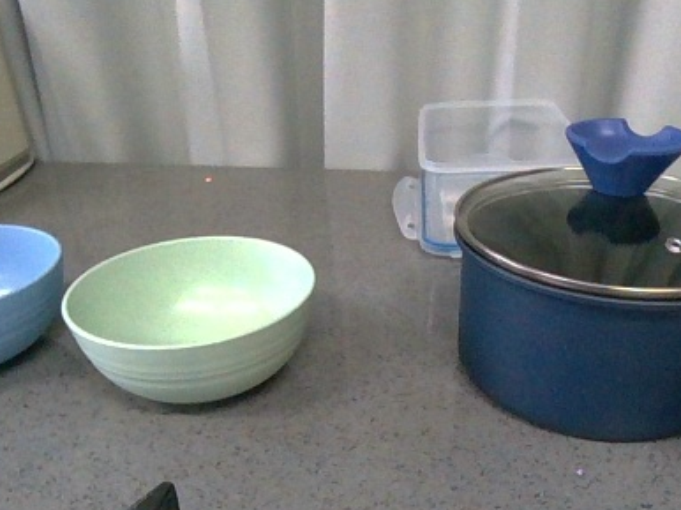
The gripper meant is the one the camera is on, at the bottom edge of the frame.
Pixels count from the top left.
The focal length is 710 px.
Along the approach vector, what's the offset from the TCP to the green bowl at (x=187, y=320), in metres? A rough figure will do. 0.30 m
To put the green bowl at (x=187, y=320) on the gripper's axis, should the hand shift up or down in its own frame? Down
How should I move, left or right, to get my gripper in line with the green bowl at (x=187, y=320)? Left
